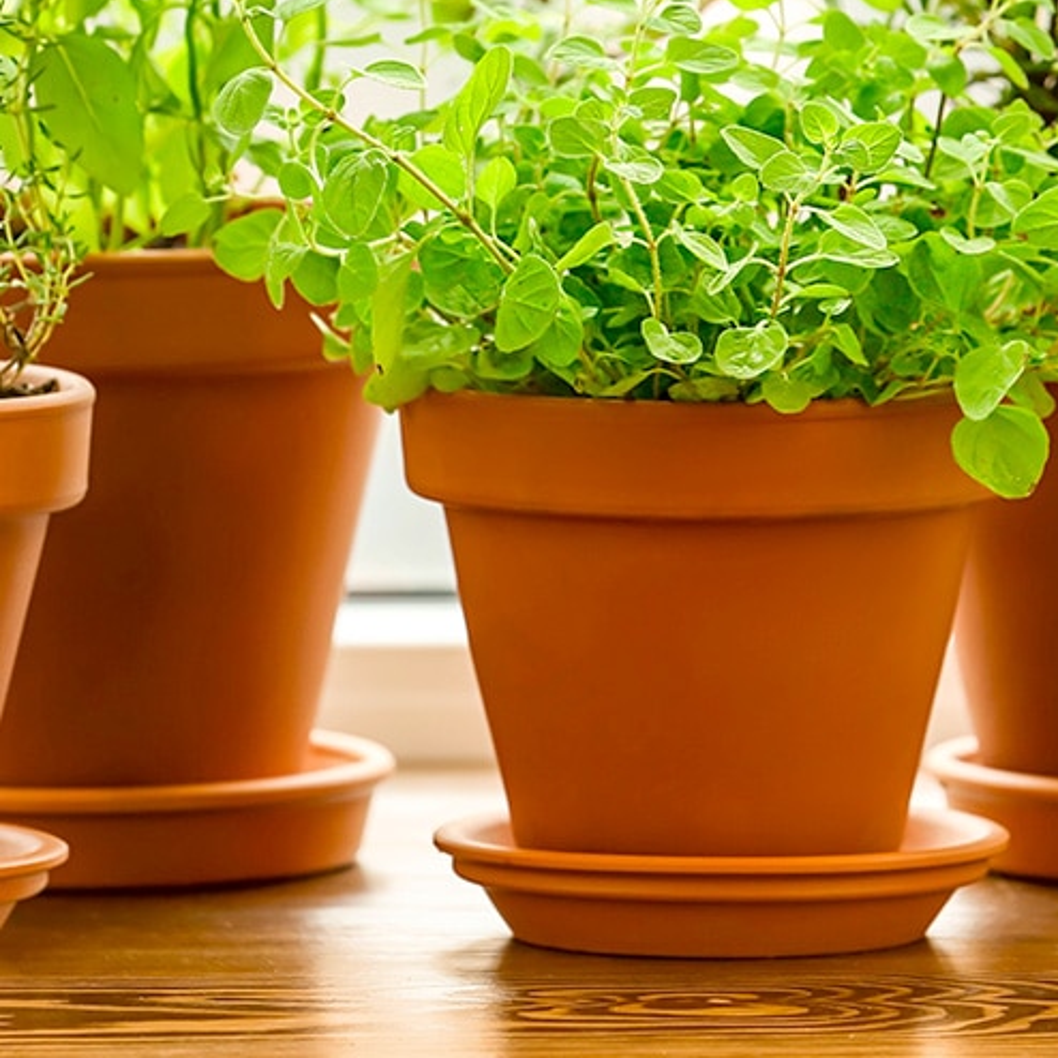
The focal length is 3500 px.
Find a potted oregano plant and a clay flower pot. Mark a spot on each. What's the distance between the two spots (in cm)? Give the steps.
Potted oregano plant: at (722, 403), depth: about 85.7 cm
Clay flower pot: at (699, 643), depth: about 85.7 cm
Offset in the image plane: about 5.9 cm
Depth offset = 85.7 - 85.7 = 0.0 cm
Total distance = sqrt(offset in the image plane^2 + depth offset^2) = sqrt(5.9^2 + 0.0^2) = 5.9 cm
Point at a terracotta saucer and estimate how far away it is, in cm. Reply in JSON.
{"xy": [727, 892], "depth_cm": 86.2}
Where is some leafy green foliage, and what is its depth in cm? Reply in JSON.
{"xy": [754, 219], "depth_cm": 84.6}
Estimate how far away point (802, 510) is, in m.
0.853
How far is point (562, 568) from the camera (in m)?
0.864
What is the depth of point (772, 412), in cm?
85.1
